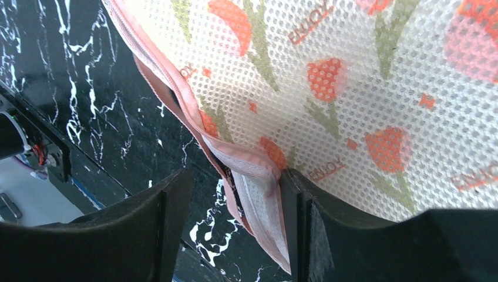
Is the separation between the bag seen at (x=339, y=89) and the tool tip below 6 cm? (yes/no)
no
